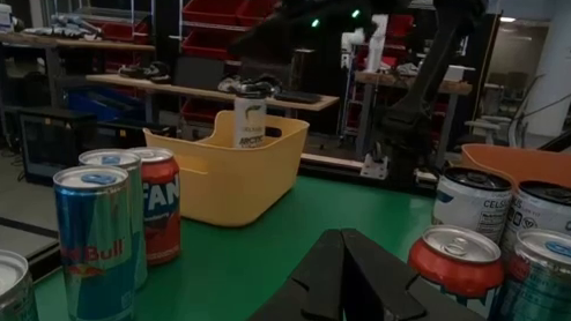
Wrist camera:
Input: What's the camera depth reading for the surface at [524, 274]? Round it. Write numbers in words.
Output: twenty-four centimetres
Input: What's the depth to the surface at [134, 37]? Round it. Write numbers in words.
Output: four hundred twenty-three centimetres
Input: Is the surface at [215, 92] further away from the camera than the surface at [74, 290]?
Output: yes
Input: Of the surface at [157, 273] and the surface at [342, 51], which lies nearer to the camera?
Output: the surface at [157, 273]
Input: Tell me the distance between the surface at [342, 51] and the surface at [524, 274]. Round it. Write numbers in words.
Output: two hundred seventy-nine centimetres
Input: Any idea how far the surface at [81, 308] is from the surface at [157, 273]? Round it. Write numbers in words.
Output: eleven centimetres
